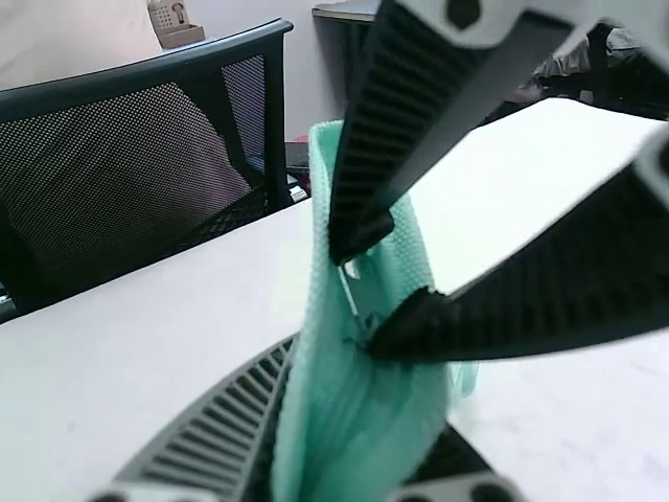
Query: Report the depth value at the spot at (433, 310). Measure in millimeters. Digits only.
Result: 105
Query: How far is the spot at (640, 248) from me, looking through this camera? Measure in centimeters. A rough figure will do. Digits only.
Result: 8
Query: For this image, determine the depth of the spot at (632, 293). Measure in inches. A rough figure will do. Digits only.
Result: 3
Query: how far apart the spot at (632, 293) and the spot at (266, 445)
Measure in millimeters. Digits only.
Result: 67
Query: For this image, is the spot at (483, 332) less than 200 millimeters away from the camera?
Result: Yes.
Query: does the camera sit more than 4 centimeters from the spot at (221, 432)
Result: Yes.
